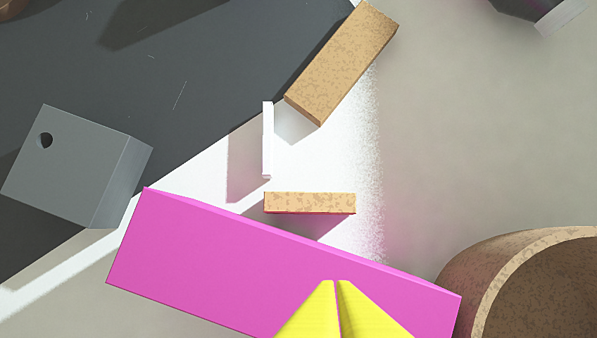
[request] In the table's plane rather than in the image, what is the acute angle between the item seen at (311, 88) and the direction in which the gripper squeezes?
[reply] 53 deg
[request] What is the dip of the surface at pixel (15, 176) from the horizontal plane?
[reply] 0 deg
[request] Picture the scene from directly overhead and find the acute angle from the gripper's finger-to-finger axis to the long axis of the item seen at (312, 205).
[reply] 0 deg
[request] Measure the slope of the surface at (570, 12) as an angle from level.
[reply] 22 deg
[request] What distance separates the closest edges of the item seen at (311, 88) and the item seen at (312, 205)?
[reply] 0.051 m
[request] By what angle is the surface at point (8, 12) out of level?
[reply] 84 deg
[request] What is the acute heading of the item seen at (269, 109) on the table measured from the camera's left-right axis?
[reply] 90 deg
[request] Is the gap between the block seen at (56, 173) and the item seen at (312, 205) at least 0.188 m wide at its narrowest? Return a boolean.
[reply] false
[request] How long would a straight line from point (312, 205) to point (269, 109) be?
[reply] 0.077 m
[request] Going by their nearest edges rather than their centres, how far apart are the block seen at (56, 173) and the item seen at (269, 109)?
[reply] 0.084 m
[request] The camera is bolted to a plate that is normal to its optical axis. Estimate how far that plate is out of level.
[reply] 9 deg
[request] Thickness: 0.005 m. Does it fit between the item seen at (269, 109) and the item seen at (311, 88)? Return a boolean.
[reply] true
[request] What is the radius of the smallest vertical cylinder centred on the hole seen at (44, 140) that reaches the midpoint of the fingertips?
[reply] 0.192 m
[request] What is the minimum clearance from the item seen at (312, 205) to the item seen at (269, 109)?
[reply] 0.012 m
